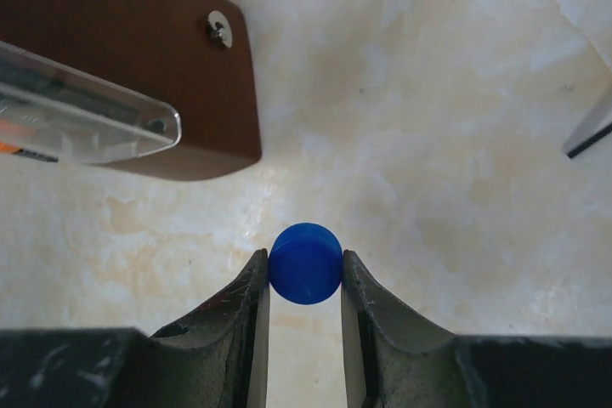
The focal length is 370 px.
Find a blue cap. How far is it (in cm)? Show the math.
Location: (304, 257)
Edges: (305, 223), (305, 303)
Size in the image = 303 − 223 = 80 px
Physical size ≈ 3.0 cm
Distance = focal length × physical size ÷ size in the image = 370 × 3.0 ÷ 80 = 13.9 cm
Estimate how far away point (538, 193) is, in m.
0.183
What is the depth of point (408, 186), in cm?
20.5
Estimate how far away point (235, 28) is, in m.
0.220
